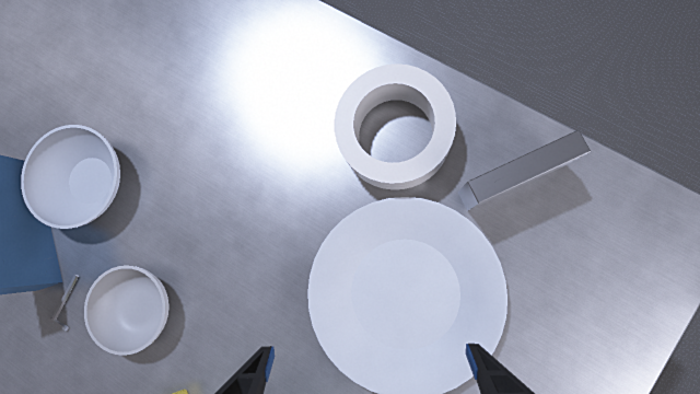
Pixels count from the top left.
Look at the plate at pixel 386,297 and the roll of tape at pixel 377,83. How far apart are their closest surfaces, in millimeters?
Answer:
10 millimeters
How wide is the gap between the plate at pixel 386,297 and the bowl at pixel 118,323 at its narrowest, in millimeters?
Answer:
143 millimeters
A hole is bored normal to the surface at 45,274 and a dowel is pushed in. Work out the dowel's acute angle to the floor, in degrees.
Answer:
0°
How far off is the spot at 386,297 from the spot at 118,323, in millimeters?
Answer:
285 millimeters
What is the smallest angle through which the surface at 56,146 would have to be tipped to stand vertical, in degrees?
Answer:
36°
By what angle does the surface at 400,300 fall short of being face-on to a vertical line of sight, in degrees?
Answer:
0°
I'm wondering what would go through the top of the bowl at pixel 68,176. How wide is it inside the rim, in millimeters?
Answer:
104 millimeters
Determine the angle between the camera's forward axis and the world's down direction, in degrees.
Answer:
10°
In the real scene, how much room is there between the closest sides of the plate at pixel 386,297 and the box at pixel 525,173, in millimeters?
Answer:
9 millimeters
